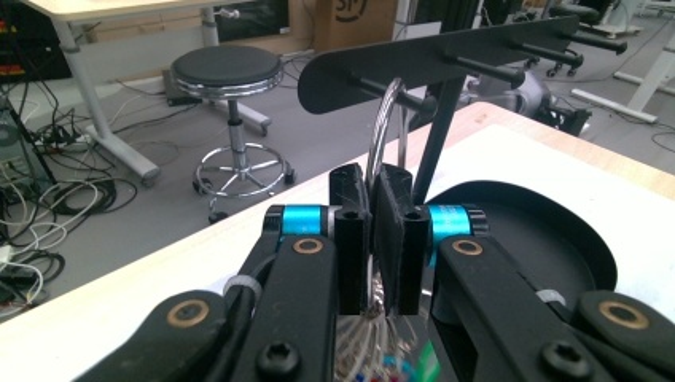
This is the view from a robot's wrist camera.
> How far does the camera sit from the point at (x=166, y=29)?
About 143.0 centimeters
> How far does the camera sit from the black hook rack seen at (x=444, y=54)?
About 17.5 centimeters
> How far does the camera sit from the point at (x=430, y=58)?
About 16.9 centimeters
> How far does the camera sit from the point at (x=476, y=153)?
About 46.6 centimeters
> How far does the camera sit from the point at (x=42, y=366)?
About 22.0 centimeters
> How far does the camera sit from the point at (x=207, y=27)?
About 151.5 centimeters
